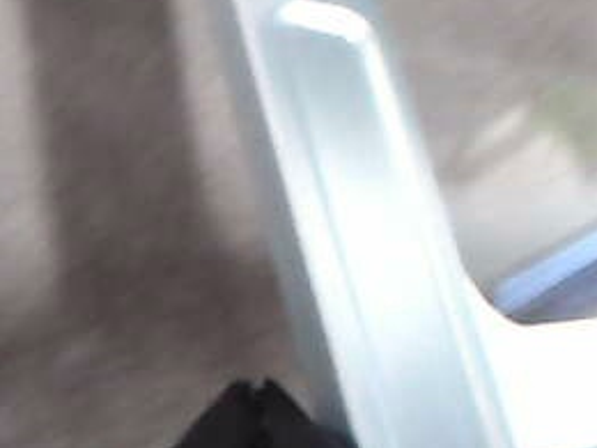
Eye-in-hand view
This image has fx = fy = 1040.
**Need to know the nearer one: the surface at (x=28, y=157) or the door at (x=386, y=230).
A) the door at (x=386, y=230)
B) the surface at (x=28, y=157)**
A

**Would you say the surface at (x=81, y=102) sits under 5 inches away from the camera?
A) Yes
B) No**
B

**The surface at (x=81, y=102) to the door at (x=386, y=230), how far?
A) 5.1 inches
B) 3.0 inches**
B

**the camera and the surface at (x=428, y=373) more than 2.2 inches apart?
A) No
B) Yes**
B

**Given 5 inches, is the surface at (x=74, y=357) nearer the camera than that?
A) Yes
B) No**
B

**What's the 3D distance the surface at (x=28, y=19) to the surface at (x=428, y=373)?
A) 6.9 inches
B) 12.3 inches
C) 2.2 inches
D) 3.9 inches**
D

